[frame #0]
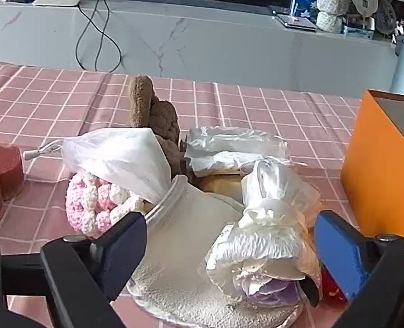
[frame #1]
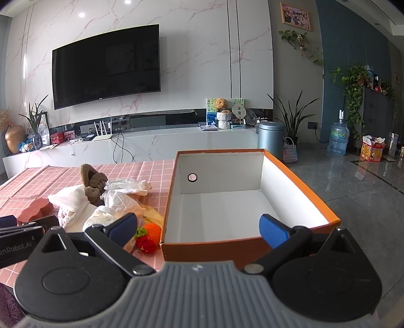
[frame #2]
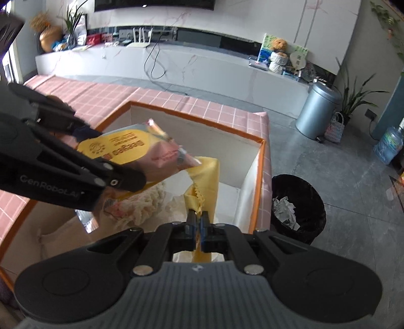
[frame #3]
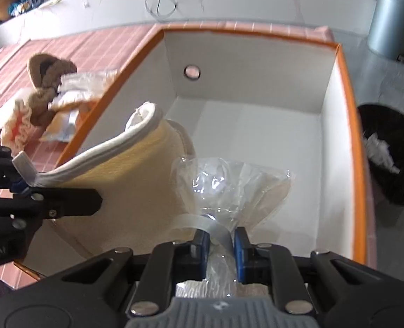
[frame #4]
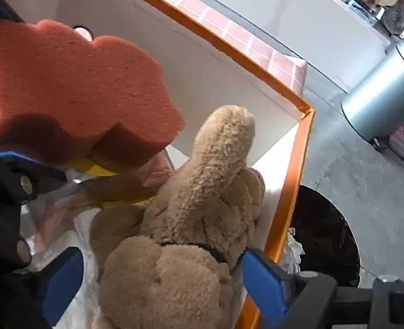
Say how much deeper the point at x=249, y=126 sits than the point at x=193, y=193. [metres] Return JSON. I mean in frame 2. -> {"answer_m": 0.31}
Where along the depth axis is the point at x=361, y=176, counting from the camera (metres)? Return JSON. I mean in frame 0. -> {"answer_m": 0.42}
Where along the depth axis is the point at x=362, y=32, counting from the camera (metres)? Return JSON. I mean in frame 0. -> {"answer_m": 1.70}
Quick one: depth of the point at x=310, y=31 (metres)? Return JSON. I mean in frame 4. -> {"answer_m": 1.40}
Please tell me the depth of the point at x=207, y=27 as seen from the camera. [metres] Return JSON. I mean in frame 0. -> {"answer_m": 1.61}
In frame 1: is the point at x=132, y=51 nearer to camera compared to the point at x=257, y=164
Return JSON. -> {"answer": false}
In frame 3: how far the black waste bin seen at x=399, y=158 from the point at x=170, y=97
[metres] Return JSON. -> {"answer_m": 0.61}
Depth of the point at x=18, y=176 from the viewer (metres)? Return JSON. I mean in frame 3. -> {"answer_m": 0.14}
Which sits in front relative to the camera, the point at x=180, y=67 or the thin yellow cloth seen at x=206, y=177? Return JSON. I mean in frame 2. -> {"answer": "thin yellow cloth seen at x=206, y=177"}
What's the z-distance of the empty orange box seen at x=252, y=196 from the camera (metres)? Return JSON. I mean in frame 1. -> {"answer_m": 0.45}
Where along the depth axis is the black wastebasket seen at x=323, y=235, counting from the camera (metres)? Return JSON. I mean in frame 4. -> {"answer_m": 0.68}
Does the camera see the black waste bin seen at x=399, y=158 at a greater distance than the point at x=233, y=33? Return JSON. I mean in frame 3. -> {"answer": true}
